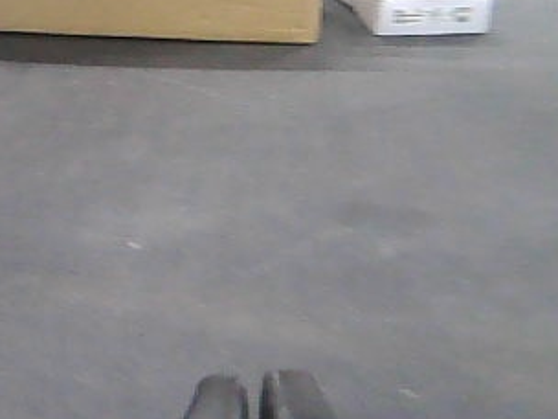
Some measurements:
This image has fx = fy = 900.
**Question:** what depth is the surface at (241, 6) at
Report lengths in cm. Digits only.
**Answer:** 104.4

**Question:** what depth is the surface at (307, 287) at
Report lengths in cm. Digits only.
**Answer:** 51.8

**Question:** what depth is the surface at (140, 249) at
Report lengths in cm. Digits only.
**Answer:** 55.9

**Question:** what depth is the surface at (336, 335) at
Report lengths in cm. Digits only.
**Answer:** 47.1

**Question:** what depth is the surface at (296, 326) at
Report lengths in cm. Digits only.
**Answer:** 47.8

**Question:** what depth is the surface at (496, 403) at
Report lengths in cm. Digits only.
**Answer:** 42.1

